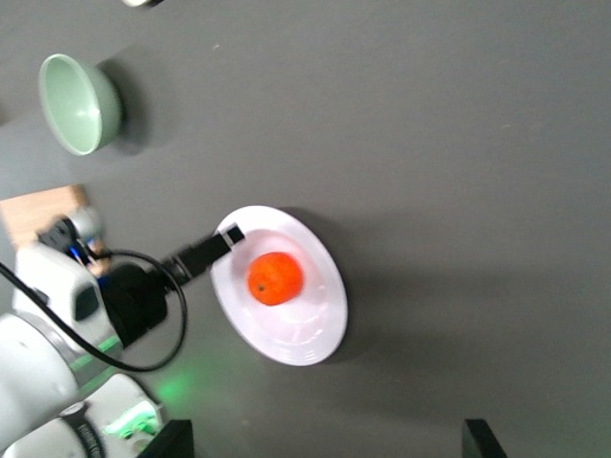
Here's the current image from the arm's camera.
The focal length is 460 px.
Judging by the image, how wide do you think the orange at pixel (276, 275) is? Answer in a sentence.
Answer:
The physical width of the orange at pixel (276, 275) comes out to 6.8 centimetres.
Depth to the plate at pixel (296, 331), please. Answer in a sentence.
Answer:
The range from the camera to the plate at pixel (296, 331) is 60.5 centimetres.
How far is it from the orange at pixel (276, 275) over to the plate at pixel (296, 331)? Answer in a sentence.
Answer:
distance from the orange at pixel (276, 275) to the plate at pixel (296, 331) is roughly 9.7 centimetres
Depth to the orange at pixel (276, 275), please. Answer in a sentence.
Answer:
Relative to the camera, the orange at pixel (276, 275) sits at a depth of 54.6 centimetres.
